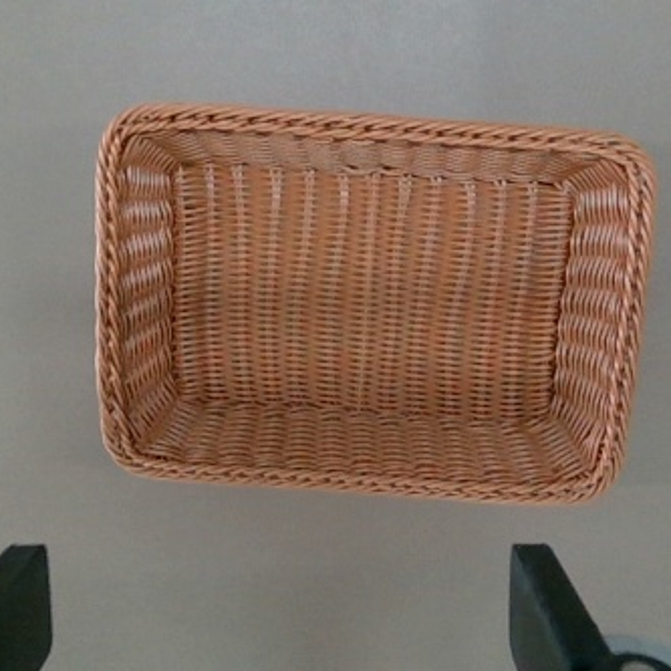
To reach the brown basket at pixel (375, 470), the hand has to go right.
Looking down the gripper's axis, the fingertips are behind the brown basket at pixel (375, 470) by 34.1 cm.
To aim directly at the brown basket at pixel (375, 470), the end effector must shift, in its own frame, down.
